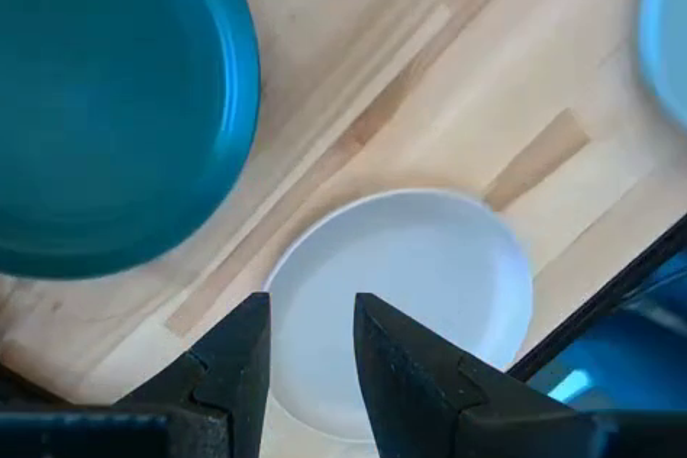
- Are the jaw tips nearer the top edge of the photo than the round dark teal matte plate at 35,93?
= no
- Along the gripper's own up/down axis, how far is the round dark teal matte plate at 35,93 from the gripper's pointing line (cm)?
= 4.1 up
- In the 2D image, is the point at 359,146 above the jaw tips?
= yes
